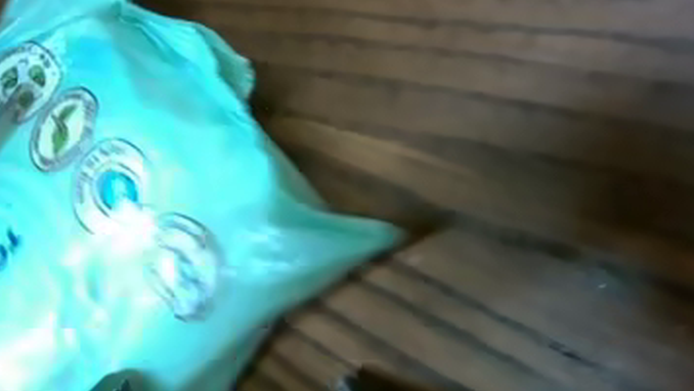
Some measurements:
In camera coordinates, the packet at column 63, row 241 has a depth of 8.5 cm.
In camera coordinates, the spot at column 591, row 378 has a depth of 9.0 cm.
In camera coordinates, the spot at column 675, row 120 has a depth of 8.8 cm.
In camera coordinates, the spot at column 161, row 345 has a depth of 8.3 cm.
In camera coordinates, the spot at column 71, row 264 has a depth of 8.5 cm.
